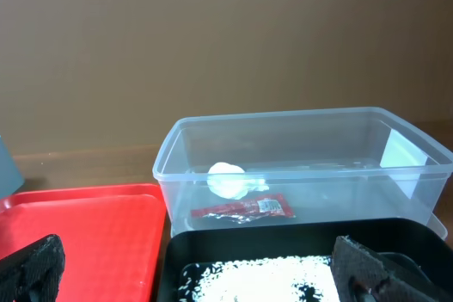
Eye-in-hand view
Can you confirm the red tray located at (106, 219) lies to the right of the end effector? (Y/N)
N
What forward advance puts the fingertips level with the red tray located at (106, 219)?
about 10.0 inches
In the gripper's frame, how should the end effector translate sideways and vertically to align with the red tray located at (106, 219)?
5.4 inches to the left; 7.7 inches down
